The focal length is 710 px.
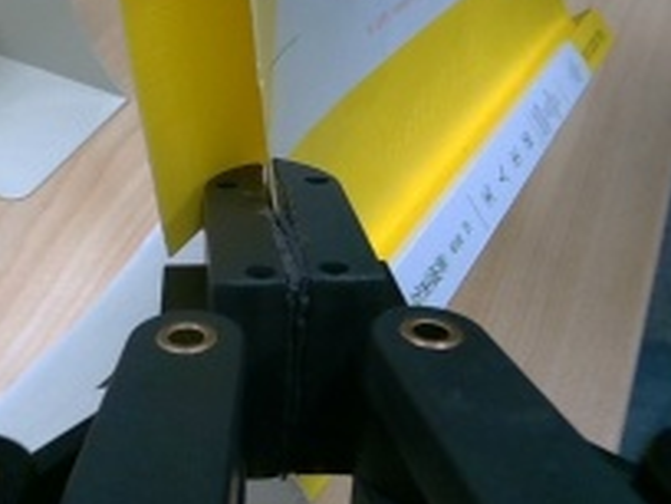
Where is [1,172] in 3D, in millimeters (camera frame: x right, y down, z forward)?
(-152, -36, 304)

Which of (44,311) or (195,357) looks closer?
(195,357)

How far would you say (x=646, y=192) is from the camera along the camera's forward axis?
33.0 centimetres

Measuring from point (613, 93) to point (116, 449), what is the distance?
1.206 ft

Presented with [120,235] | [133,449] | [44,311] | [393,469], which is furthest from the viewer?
[120,235]

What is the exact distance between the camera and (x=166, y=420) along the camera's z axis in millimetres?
64

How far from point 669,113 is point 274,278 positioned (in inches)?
13.17

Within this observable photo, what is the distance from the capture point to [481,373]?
0.07 meters

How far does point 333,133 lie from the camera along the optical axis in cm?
18.4

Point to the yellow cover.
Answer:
(439, 57)

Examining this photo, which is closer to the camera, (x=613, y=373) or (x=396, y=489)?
(x=396, y=489)

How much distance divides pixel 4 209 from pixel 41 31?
10.5cm

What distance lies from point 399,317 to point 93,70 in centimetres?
30.7

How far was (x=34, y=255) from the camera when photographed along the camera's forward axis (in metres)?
0.28

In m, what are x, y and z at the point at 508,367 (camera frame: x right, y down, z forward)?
(0.017, 0.012, 0.076)

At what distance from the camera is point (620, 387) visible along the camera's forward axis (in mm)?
262

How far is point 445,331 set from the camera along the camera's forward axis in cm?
8.3

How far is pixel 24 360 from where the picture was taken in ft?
0.80
